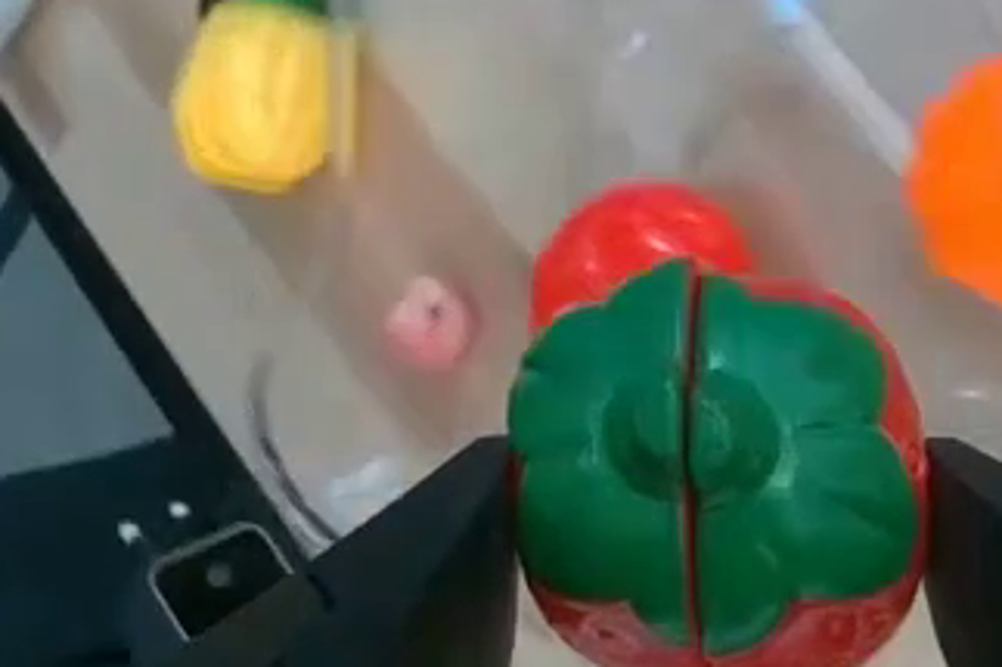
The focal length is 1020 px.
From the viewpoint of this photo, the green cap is 9 centimeters away.
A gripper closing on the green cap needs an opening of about 4 centimeters.
